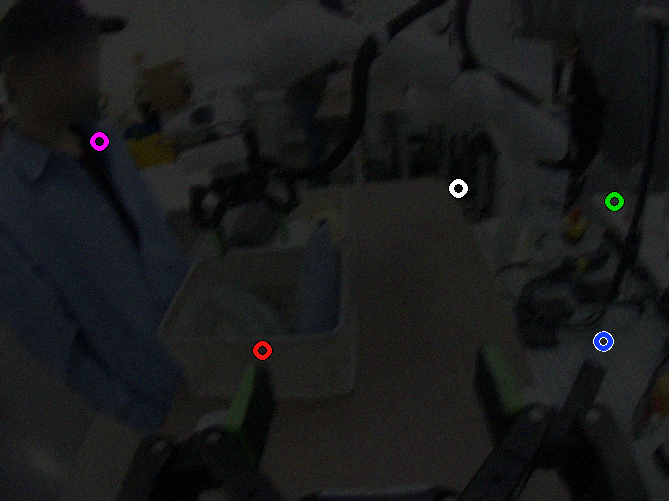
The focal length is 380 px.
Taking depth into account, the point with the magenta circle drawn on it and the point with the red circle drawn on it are 53 cm apart.
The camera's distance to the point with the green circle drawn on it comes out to 105 cm.
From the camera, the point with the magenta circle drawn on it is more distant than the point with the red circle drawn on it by 14 cm.
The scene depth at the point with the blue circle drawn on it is 71 cm.
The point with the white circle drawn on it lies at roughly 280 cm from the camera.
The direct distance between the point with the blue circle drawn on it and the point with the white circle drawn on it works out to 224 cm.
